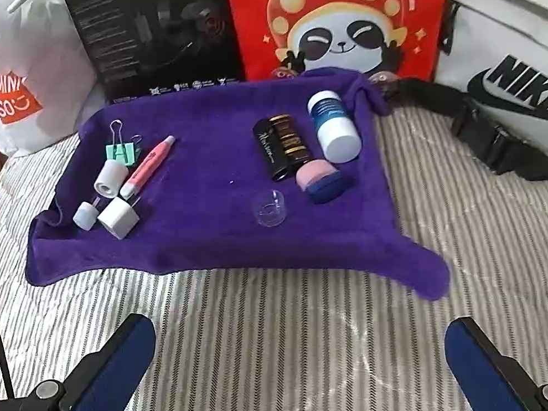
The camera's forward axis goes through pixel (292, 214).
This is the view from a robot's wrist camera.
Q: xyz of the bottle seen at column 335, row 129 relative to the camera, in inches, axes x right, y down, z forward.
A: (1.2, -3.2, 11.7)
